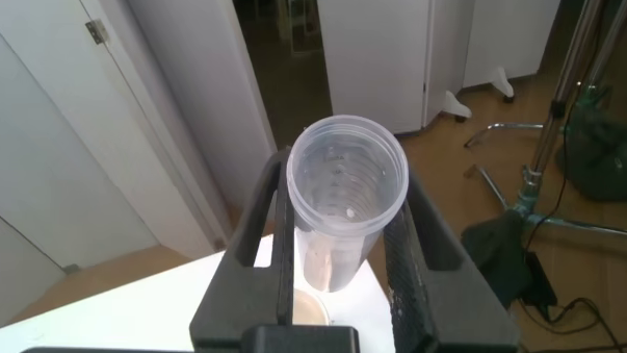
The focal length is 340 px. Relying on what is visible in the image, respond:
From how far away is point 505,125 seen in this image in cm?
144.6

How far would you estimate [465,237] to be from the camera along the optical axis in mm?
1007

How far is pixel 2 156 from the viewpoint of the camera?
3.363 ft

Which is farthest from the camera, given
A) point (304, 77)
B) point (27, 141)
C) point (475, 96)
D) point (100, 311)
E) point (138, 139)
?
point (304, 77)

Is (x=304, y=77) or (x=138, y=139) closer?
(x=138, y=139)

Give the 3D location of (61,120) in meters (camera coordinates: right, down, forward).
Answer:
(-0.767, -0.171, 1.007)

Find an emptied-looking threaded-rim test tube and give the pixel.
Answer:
[344,195]

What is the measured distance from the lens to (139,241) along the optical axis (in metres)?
1.38

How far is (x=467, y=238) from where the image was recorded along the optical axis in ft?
3.28

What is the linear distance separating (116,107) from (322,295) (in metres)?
0.71

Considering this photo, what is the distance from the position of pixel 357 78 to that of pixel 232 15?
0.68 metres

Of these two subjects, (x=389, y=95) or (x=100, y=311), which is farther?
(x=389, y=95)

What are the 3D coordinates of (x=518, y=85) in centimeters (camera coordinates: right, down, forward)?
(106.4, -47.0, 175.8)

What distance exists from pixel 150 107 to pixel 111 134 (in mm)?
208

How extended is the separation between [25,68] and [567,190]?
1795 millimetres

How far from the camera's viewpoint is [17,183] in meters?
1.09

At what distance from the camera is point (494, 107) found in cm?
167.5

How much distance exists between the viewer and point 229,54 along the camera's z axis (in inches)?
35.05
